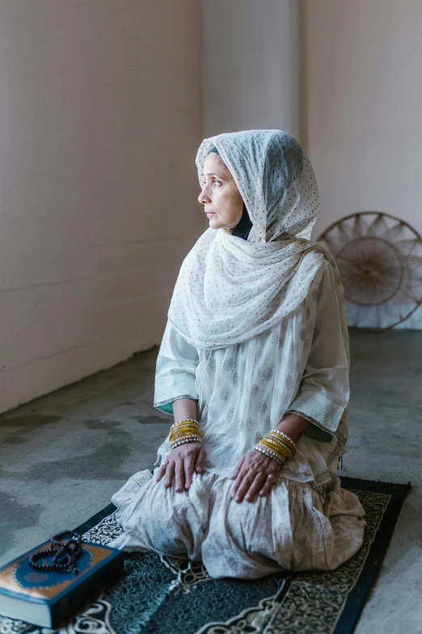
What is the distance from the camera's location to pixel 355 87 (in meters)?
5.61

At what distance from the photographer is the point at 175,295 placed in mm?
2033

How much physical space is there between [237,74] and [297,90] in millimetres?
523

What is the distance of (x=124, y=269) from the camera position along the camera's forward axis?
458 centimetres

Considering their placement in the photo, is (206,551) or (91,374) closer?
(206,551)

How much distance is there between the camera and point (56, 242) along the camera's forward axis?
3824 millimetres

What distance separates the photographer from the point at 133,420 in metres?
3.20

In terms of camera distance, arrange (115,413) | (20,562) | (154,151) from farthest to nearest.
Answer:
(154,151)
(115,413)
(20,562)

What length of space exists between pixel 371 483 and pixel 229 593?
0.90 m

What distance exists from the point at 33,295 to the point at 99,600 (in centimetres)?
230

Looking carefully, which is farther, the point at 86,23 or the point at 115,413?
the point at 86,23

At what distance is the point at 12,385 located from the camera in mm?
3510

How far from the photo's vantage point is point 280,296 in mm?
1854

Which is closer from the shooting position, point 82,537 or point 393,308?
point 82,537

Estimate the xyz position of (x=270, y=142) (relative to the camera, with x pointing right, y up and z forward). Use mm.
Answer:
(155, 455, 1767)

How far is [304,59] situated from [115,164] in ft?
7.50

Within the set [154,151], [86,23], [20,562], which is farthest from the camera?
[154,151]

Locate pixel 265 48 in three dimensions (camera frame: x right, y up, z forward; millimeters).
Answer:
(453, 2228, 5605)

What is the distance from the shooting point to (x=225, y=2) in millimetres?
5637

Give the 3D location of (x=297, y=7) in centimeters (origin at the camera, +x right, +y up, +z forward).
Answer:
(71, 256, 559)

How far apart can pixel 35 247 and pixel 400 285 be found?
3141mm

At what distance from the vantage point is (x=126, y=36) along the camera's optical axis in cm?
450

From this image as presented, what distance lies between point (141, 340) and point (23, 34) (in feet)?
7.20
